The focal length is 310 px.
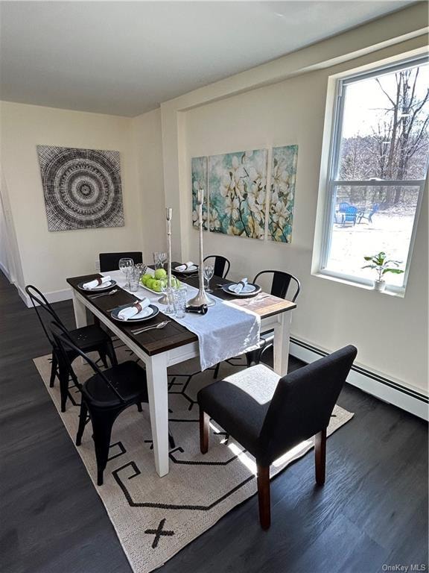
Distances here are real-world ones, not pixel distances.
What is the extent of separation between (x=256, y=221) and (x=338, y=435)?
77.7 inches

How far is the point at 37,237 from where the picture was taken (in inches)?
164

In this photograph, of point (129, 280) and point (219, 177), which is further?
point (219, 177)

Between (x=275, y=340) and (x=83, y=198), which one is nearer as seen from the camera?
(x=275, y=340)

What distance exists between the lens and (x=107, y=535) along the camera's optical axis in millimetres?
1451

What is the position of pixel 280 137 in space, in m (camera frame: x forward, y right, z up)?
(2.76, 0.58, 1.31)

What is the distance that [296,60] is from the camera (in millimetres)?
2389

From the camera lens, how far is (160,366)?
1.55 metres

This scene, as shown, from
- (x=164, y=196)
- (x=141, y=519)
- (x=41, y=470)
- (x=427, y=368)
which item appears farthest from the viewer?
(x=164, y=196)

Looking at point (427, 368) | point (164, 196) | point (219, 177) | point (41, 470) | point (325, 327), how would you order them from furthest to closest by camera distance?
point (164, 196) > point (219, 177) > point (325, 327) > point (427, 368) > point (41, 470)

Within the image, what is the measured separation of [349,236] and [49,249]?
380 cm

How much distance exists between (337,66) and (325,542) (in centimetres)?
291

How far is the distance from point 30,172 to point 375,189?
3.94m

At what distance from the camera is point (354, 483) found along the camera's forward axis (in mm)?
1709

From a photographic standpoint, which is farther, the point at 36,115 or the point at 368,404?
the point at 36,115

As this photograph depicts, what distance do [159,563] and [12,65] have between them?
3.54 meters

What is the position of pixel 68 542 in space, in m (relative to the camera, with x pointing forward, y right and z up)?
(1.42, -0.66, -1.16)

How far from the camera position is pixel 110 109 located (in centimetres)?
403

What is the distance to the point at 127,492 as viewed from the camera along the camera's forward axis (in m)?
1.64

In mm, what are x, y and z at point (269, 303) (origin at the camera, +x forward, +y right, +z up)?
(2092, 366, -112)

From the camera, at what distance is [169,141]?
151 inches

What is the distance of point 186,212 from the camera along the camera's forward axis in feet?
13.1

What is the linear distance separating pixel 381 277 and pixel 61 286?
4.07 metres
